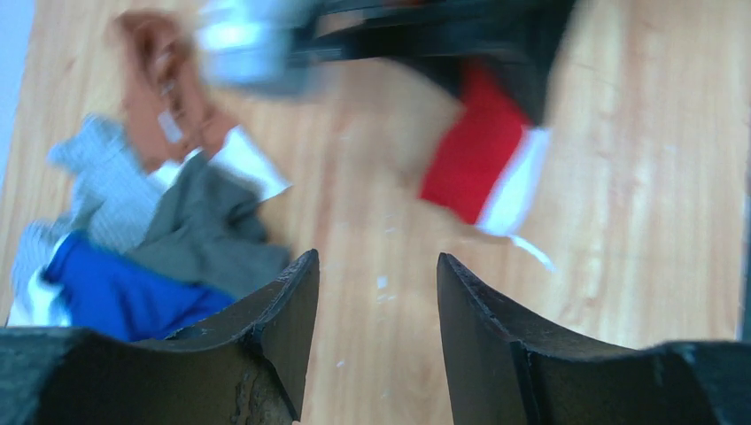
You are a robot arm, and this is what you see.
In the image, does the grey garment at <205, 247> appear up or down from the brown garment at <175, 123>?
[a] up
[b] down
[b] down
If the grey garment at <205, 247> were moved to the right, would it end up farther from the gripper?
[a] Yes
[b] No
[b] No
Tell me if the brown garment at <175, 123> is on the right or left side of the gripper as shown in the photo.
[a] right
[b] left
[b] left
